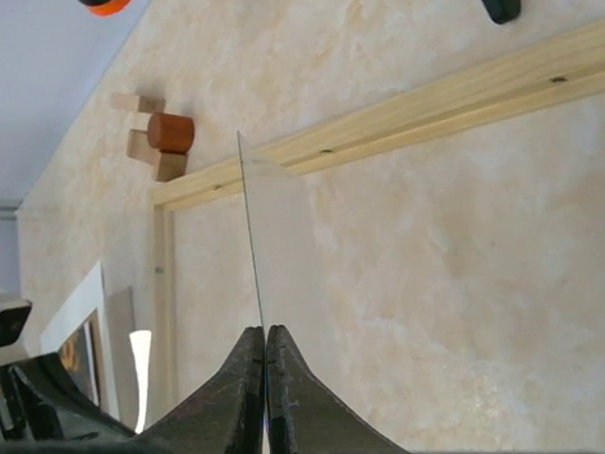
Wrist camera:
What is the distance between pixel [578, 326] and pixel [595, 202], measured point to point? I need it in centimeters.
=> Approximately 4.7 centimetres.
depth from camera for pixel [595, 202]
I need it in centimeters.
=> 20.8 centimetres.
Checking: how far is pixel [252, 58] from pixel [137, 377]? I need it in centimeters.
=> Somewhere around 32.8 centimetres.
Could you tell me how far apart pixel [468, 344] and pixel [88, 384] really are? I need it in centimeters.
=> Close to 53.4 centimetres.
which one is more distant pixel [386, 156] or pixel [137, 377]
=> That would be pixel [137, 377].
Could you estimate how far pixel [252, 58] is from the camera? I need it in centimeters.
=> Roughly 39.2 centimetres.
